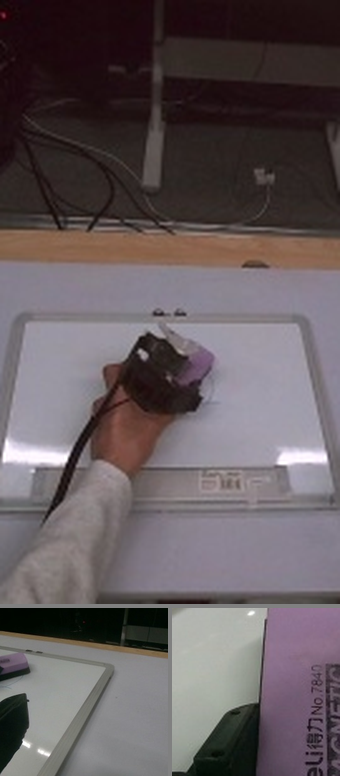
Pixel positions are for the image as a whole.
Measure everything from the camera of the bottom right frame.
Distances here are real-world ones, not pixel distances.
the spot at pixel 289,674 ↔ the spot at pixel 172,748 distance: 68 millimetres
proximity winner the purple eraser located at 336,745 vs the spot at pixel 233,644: the purple eraser located at 336,745
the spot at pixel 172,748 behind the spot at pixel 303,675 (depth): 42 millimetres
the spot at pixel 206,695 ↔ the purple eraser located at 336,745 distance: 78 millimetres
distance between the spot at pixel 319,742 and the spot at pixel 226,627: 96 millimetres
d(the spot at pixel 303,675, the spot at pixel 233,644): 68 millimetres
